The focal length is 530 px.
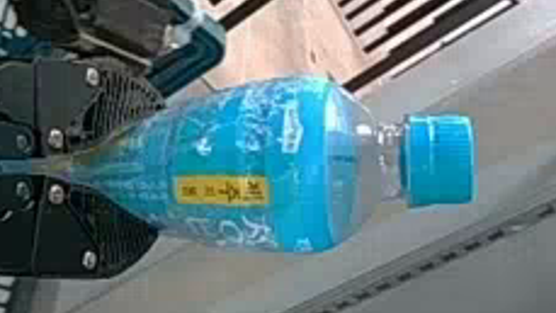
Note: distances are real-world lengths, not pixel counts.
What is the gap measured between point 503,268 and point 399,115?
0.398 feet

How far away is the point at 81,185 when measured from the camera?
0.467 ft

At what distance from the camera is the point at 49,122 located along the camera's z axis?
13.9cm

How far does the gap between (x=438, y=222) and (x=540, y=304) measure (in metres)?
0.109

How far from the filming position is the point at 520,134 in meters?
0.240

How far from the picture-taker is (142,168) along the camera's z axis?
130 mm

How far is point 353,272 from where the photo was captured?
0.977 feet

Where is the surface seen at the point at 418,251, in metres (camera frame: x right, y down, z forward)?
(0.078, 0.053, 0.287)

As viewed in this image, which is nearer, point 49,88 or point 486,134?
point 49,88

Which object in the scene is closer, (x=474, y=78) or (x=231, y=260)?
(x=474, y=78)

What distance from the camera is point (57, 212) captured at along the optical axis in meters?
0.137

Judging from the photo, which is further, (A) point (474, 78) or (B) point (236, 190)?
(A) point (474, 78)

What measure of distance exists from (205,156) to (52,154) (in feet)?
0.155

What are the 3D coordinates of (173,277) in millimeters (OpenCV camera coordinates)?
(-58, 68, 301)

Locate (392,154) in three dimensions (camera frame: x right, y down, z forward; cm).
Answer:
(2.7, -0.1, 12.2)

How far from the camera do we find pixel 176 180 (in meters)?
0.122

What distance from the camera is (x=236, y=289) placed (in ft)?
1.003

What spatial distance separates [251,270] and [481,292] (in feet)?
0.457

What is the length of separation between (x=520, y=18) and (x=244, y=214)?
0.179 meters

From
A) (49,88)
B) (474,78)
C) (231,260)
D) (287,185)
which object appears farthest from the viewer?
(231,260)

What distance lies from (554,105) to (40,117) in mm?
208

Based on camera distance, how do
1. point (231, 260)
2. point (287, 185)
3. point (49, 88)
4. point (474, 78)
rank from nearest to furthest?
point (287, 185), point (49, 88), point (474, 78), point (231, 260)

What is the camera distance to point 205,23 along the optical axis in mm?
258
